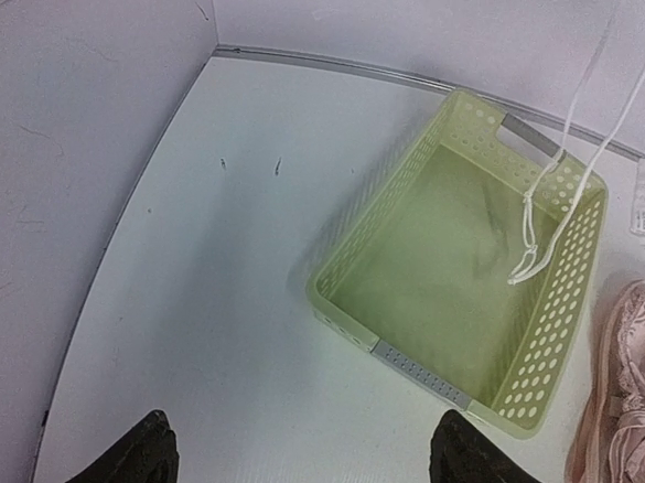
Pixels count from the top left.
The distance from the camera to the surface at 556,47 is 42.0 centimetres.
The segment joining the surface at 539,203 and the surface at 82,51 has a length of 51.1 centimetres.
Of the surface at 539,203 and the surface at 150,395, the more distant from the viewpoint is the surface at 539,203.
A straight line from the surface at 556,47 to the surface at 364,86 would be 29.4 centimetres long.
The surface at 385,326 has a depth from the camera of 33.3 centimetres.
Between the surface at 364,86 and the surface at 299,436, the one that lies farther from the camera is the surface at 364,86.
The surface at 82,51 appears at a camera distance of 25.3 centimetres.
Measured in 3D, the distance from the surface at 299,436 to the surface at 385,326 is 12.3 centimetres.
